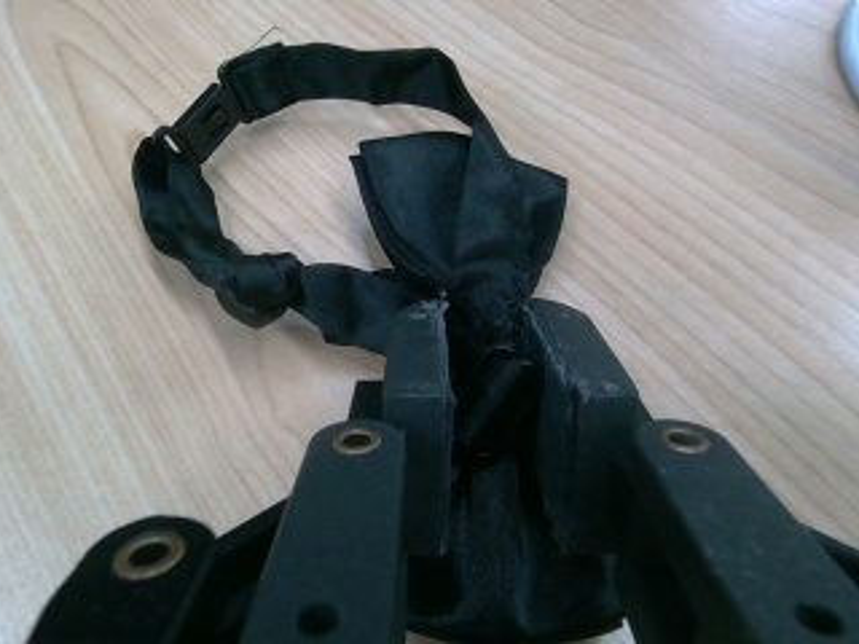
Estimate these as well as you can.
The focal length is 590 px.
breadth of the looped neck strap (m):
0.088
the looped neck strap range from camera (m):
0.109
